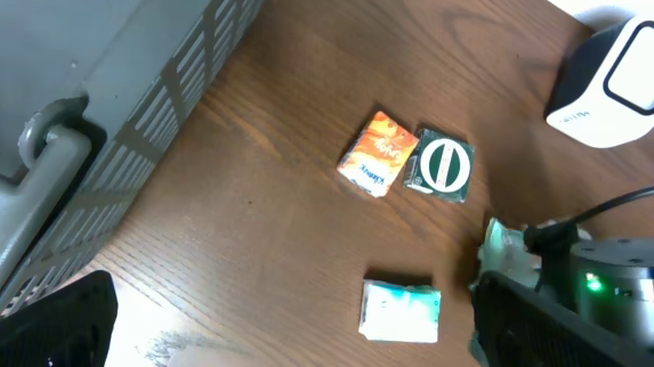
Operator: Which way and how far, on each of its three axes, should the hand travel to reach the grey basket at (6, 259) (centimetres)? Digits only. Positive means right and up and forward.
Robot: (-7.0, 1.1, 0.0)
